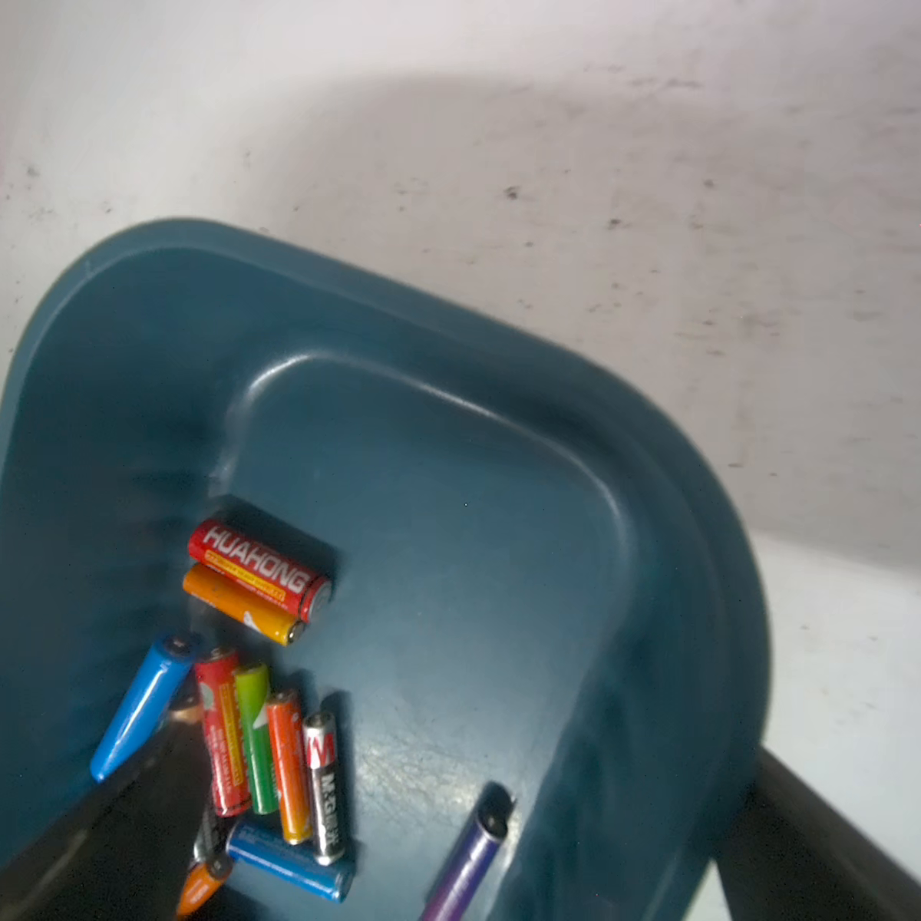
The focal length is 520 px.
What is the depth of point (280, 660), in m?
0.17
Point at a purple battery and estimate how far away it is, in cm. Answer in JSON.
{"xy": [484, 830], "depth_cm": 15.4}
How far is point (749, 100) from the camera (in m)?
0.13
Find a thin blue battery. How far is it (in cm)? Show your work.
Pixel: (259, 846)
Edge pixels: (230, 834), (349, 885)
Size in pixels = sqrt((349 - 230)^2 + (885 - 834)^2) = 129 px
Real size ≈ 4.4 cm
Depth = focal length * real size / size in pixels = 520 * 4.4 / 129 = 17.7 cm
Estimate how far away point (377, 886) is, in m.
0.17
